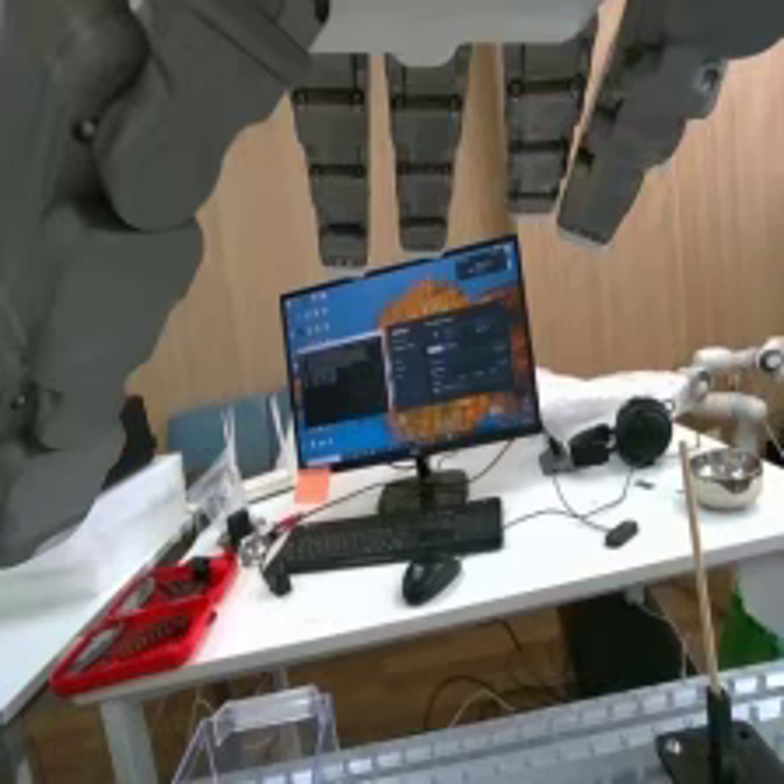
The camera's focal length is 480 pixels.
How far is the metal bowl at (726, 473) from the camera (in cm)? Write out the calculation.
Actual size: about 10.1 cm
Edge pixels: (726, 449), (726, 509)
Apparent size = 509 - 449 = 60 px
Depth = focal length * actual size / apparent size = 480 * 10.1 / 60 = 80.8 cm
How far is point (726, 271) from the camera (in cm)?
255.9
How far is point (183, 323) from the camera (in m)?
2.727
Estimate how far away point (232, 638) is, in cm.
74.1
